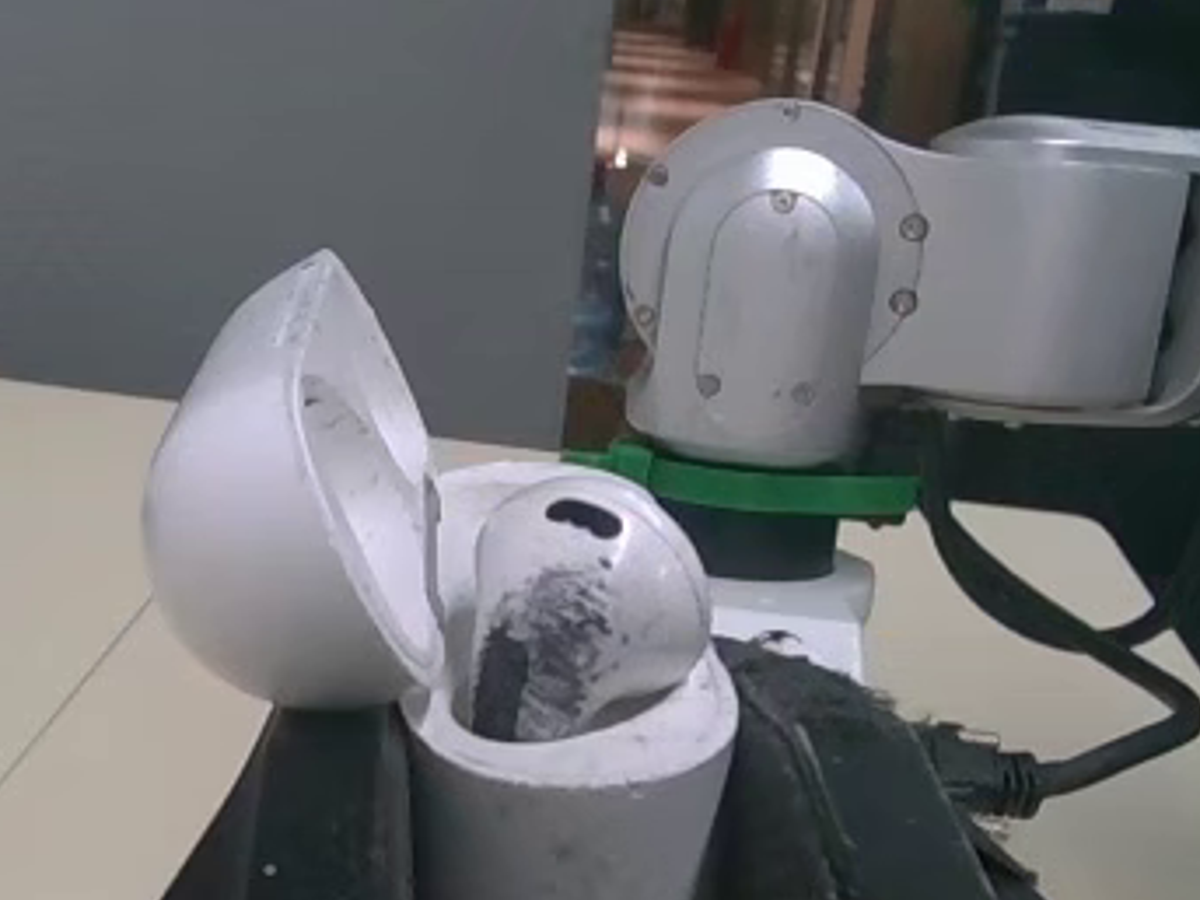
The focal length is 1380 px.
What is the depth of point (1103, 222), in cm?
24.8
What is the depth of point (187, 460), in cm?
7.5
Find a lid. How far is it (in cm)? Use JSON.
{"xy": [292, 488], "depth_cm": 7.3}
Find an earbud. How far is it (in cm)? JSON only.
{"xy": [589, 576], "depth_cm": 8.2}
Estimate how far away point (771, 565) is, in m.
0.277
